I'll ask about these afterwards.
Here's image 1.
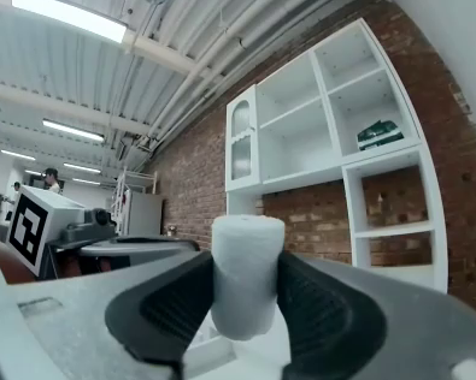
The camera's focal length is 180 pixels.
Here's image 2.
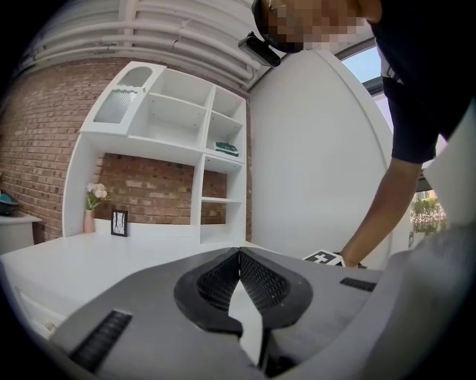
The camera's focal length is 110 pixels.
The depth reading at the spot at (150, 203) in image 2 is 2.2 ft.
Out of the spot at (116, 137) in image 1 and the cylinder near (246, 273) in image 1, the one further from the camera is the spot at (116, 137) in image 1.
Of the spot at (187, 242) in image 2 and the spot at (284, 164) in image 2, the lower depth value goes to the spot at (187, 242) in image 2.
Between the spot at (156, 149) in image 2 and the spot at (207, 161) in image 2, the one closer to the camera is the spot at (156, 149) in image 2.
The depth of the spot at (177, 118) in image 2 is 2.3 ft.
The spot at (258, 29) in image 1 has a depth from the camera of 3.8 ft.
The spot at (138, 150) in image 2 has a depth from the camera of 1.7 ft.
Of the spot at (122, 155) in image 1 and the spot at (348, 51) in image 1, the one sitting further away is the spot at (122, 155) in image 1.
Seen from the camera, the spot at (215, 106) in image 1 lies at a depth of 7.3 ft.
